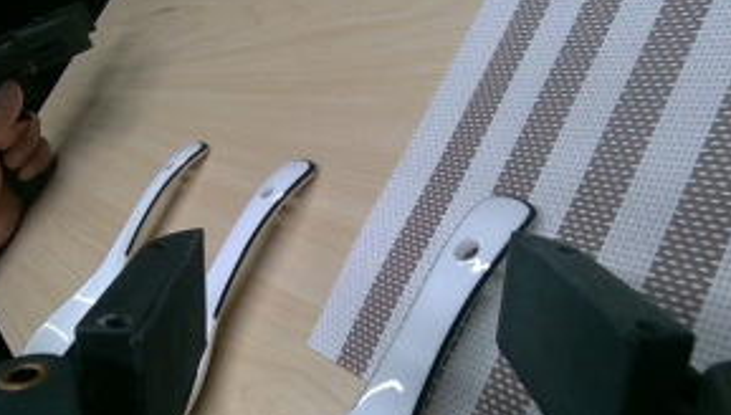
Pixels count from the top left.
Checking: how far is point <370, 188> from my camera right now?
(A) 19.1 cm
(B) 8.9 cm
(A) 19.1 cm
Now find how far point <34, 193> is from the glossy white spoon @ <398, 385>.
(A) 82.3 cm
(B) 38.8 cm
(B) 38.8 cm
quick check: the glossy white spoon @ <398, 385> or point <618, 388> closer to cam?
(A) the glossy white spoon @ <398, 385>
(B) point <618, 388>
(B) point <618, 388>
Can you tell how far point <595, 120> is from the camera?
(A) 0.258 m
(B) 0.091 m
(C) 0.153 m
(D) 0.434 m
(C) 0.153 m
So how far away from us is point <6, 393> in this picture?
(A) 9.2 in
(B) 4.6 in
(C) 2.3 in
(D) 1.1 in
(C) 2.3 in
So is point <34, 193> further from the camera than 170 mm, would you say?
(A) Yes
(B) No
(A) Yes
